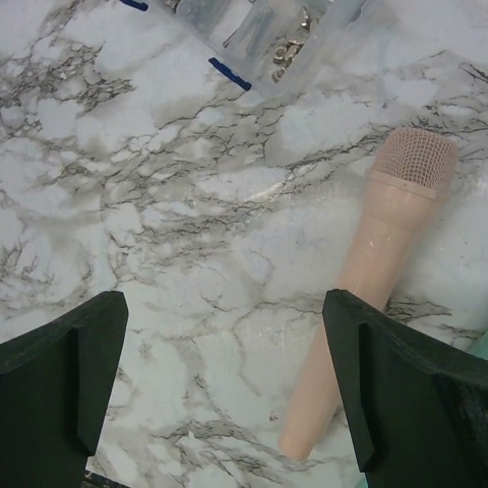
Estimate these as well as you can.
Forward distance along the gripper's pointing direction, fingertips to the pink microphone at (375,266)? Roughly 62 mm.
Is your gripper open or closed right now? Your gripper is open, with its two dark fingers spread apart.
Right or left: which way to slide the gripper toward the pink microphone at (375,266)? Right.
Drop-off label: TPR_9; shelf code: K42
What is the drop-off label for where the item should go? TPR_9
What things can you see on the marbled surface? A microphone and a clear plastic container with small metallic pieces
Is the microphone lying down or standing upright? Lying down
